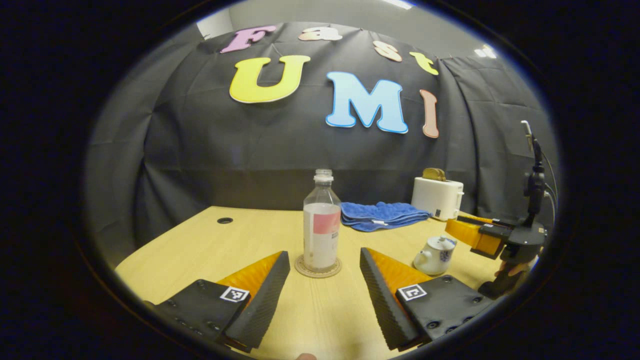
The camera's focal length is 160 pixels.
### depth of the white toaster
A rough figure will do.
54 centimeters

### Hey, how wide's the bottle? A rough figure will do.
6 centimeters

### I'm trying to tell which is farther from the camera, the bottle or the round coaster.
The round coaster

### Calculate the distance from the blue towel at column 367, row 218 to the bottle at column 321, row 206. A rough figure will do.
32 centimeters

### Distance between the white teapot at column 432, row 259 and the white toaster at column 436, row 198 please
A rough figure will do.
44 centimeters

